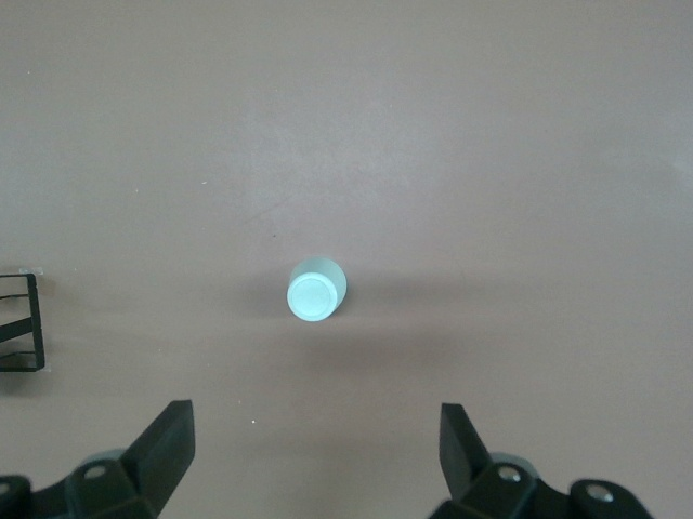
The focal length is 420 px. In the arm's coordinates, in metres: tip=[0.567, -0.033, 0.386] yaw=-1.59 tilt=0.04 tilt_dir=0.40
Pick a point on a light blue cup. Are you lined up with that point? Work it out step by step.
Light blue cup: at (316, 292)
Spot straight below the gripper: (342, 286)
Offset right in the image ≈ -0.027 m
Offset up in the image ≈ 0.000 m
Image right, in the arm's axes = (cos(yaw), sin(yaw)) = (cos(-1.59), sin(-1.59)) = (-0.019, -1.000)
Image up, in the arm's axes = (-sin(yaw), cos(yaw)) = (1.000, -0.019)
Move = offset right × image right + offset up × image up = -0.027 × (-0.019, -1.000) + 0.000 × (1.000, -0.019) = (0.001, 0.027) m
Goal = tip + move = (0.567, -0.033) + (0.001, 0.027) = (0.568, -0.006) m
Distance to move = √(0.001² + 0.027²) = 0.027 m
Lined up (within 0.02 m)? 0.027 ≥ 0.02, so no
